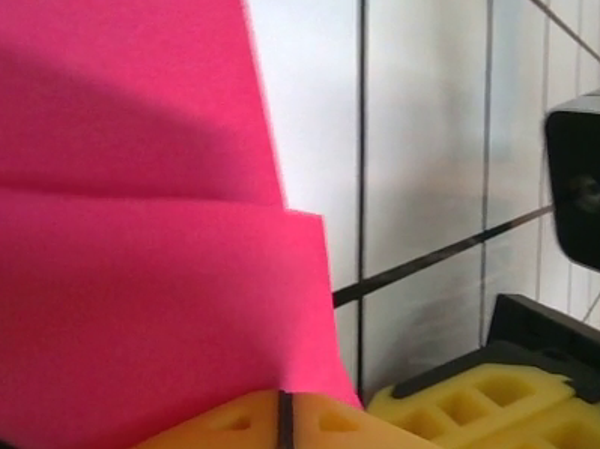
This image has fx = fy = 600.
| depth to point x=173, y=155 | 0.077 m |
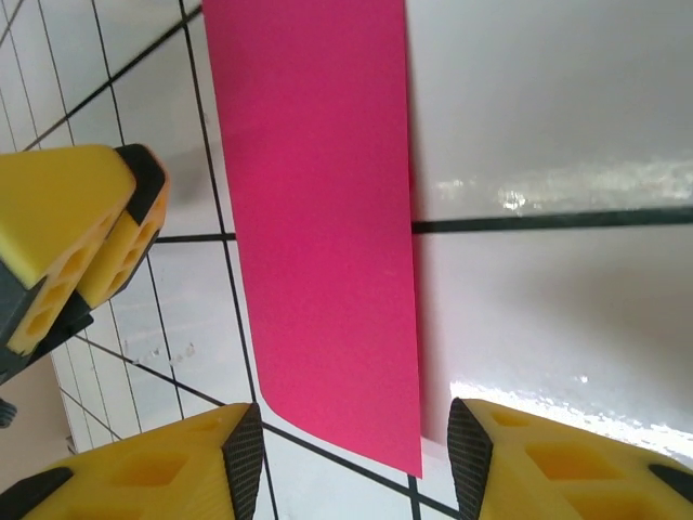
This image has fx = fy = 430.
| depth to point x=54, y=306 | 0.127 m |
